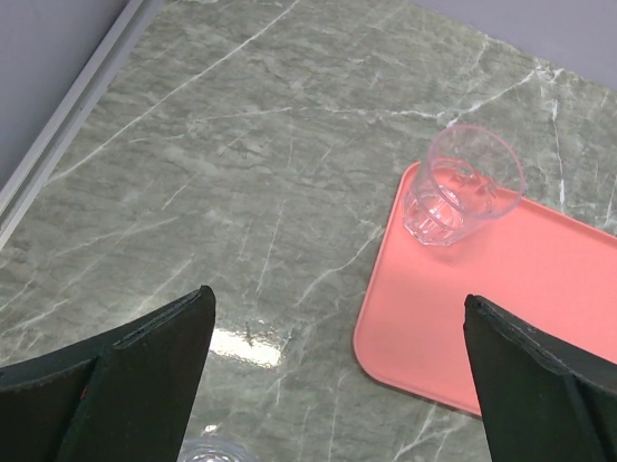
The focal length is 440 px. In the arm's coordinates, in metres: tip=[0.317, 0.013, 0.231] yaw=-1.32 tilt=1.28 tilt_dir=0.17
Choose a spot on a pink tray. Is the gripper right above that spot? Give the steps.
Pink tray: pixel (574, 280)
Spot straight below the gripper: (278, 374)
Error right in the image ≈ 0.286 m
Error up in the image ≈ 0.102 m
Image right, in the arm's axes = (cos(yaw), sin(yaw)) = (cos(-1.32), sin(-1.32)) = (0.248, -0.969)
Image up, in the arm's axes = (-sin(yaw), cos(yaw)) = (0.969, 0.248)
Move = error right * image right + error up * image up = 0.286 * (0.248, -0.969) + 0.102 * (0.969, 0.248) = (0.170, -0.252) m
Target = tip + move = (0.317, 0.013) + (0.170, -0.252) = (0.487, -0.239) m
Distance to move = sqrt(0.170^2 + (-0.252)^2) = 0.304 m
Lined up (within 0.02 m)? 0.304 >= 0.02, so no
